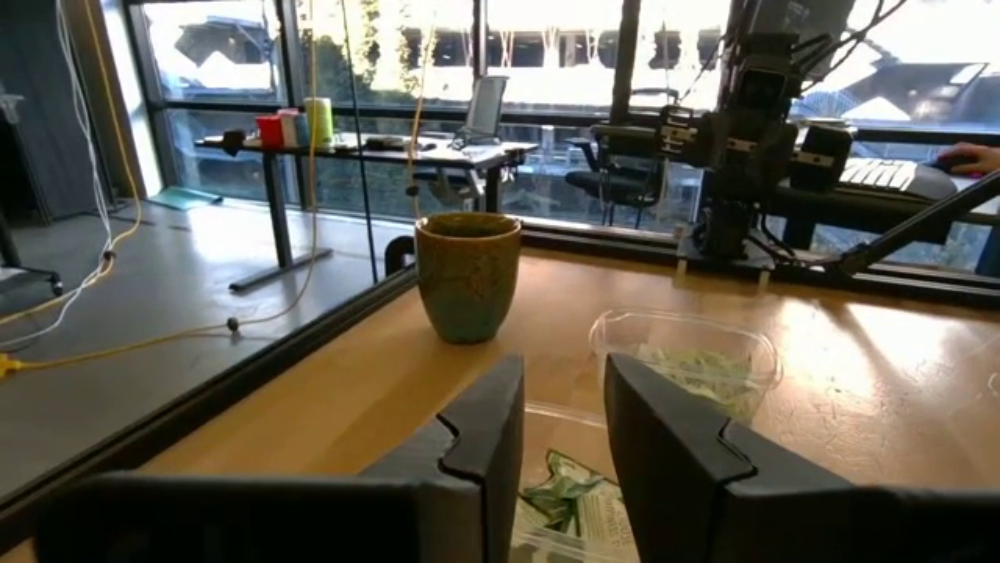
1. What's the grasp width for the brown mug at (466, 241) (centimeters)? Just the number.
9.1
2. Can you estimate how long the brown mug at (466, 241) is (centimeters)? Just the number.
13.3
